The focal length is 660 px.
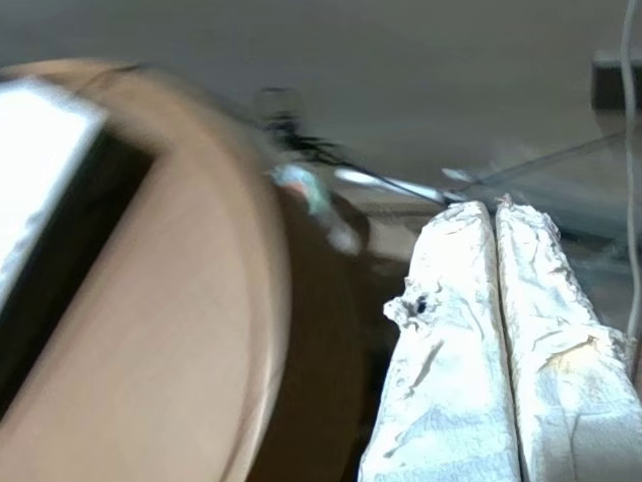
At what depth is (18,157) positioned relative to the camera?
42.5cm

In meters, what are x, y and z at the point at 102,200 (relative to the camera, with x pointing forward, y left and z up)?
(0.442, 0.135, 0.025)

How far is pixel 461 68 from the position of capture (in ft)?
1.946

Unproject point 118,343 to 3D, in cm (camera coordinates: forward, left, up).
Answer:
(42.9, 12.3, -6.4)

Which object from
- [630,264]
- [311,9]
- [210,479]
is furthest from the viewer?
[630,264]

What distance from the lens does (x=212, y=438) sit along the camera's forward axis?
0.384 metres

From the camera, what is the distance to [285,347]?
1.274ft

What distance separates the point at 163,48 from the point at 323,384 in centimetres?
35.3

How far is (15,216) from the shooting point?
0.418 m

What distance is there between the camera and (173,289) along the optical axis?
426mm

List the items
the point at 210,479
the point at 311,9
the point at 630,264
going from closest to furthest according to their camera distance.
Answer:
the point at 210,479 → the point at 311,9 → the point at 630,264

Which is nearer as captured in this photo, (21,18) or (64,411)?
(64,411)

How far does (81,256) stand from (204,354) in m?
0.108

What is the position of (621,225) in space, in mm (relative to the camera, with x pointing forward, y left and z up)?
(729, -355, 19)

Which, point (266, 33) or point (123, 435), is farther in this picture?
point (266, 33)

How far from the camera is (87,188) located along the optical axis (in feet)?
1.410

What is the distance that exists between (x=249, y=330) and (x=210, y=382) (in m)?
0.038

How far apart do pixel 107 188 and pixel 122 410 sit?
0.454 feet

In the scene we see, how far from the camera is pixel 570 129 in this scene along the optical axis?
0.681m

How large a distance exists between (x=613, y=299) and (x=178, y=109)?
1.927ft

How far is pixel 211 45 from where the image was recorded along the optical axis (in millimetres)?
610

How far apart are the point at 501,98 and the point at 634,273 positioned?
285mm

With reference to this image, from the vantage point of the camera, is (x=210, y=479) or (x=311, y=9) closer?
(x=210, y=479)
